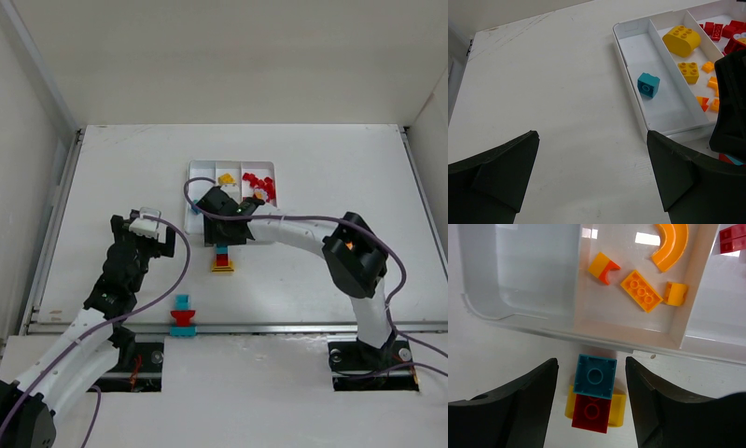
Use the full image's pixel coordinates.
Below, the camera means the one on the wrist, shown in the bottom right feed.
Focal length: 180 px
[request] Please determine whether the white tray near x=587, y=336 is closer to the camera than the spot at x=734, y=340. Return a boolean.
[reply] True
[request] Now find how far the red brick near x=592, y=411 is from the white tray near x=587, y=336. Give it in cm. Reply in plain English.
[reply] From the white tray near x=587, y=336 to the red brick near x=592, y=411 it is 7.3 centimeters.
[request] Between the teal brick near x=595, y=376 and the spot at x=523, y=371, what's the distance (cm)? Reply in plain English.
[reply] The distance from the teal brick near x=595, y=376 to the spot at x=523, y=371 is 10.1 centimeters.
